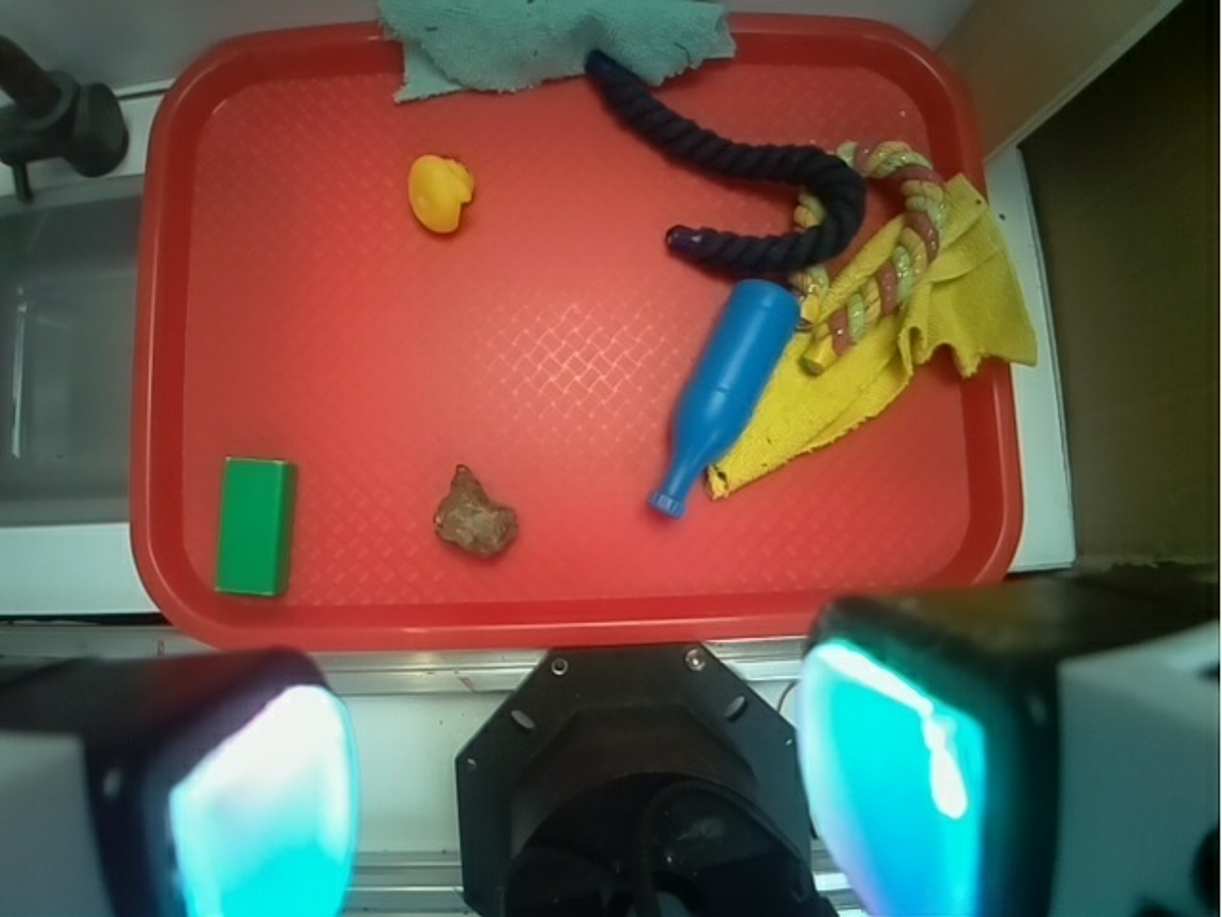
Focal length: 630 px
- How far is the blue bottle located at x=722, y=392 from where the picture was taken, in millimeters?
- 278 mm, roughly.
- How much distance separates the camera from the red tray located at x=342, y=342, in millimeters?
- Roughly 297 mm from the viewpoint.
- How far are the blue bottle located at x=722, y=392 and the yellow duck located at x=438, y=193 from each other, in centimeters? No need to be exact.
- About 16 cm apart.
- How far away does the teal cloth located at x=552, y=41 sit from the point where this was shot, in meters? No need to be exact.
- Approximately 0.28 m.
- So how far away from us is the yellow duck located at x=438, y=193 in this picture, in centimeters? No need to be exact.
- About 28 cm.
